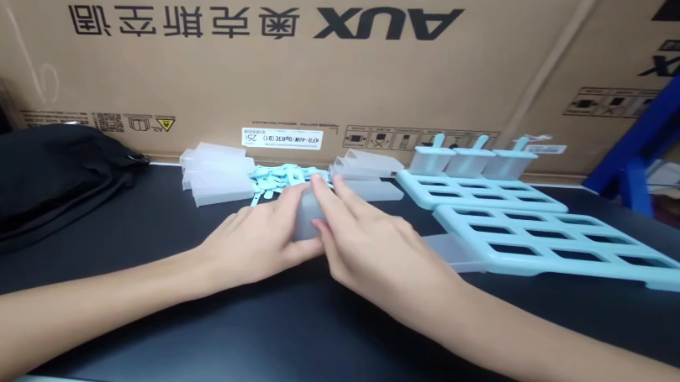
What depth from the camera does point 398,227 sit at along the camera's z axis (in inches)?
9.05

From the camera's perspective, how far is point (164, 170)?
434mm

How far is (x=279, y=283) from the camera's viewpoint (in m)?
0.27

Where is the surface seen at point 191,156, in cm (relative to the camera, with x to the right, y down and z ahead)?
(-24.6, -7.2, 40.1)

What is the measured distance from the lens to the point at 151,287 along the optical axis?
189mm

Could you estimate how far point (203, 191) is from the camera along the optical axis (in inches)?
14.01

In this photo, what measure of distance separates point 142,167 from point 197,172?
0.436ft

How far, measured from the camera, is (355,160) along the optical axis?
1.588 ft

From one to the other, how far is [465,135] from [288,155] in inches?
11.92

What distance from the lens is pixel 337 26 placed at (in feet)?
1.13

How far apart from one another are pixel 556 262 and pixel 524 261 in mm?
33

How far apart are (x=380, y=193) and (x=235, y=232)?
0.847ft

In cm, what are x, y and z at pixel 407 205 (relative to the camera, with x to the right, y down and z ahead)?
(9.5, 2.3, 46.0)

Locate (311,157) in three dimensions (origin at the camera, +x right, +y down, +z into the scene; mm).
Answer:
(-53, -82, 501)

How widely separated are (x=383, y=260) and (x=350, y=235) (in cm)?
2.8

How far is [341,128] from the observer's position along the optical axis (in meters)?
0.47

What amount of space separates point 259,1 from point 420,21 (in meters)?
0.89

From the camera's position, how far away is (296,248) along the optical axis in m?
0.26
